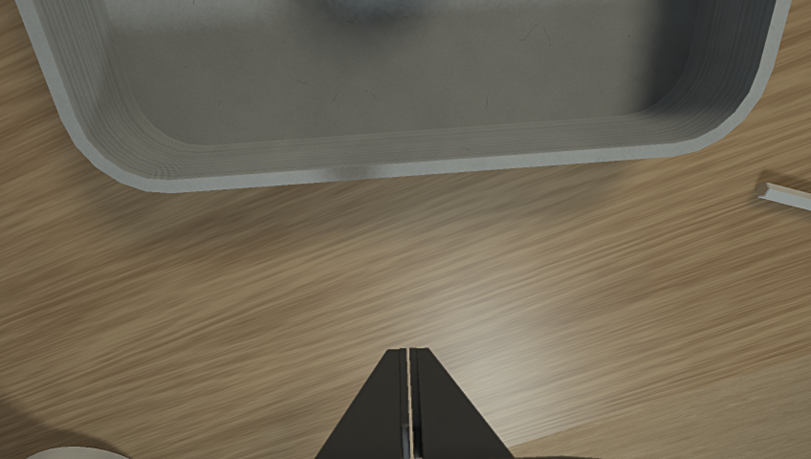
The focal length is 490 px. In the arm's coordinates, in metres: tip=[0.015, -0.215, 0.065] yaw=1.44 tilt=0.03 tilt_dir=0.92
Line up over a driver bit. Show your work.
Driver bit: at (784, 195)
Spot straight below the gripper: (399, 239)
Offset right in the picture ≈ 0.171 m
Offset up in the picture ≈ 0.015 m
Picture right, in the arm's axes = (cos(yaw), sin(yaw)) = (cos(1.44), sin(1.44)) = (0.130, 0.991)
Picture up, in the arm's axes = (-sin(yaw), cos(yaw)) = (-0.991, 0.130)
Move = offset right * picture right + offset up * picture up = 0.171 * (0.130, 0.991) + 0.015 * (-0.991, 0.130) = (0.007, 0.171) m
Goal = tip + move = (0.015, -0.215) + (0.007, 0.171) = (0.022, -0.044) m
Distance to move = sqrt(0.007^2 + 0.171^2) = 0.171 m
Lined up before the move (within 0.02 m)? 0.171 >= 0.02, so no
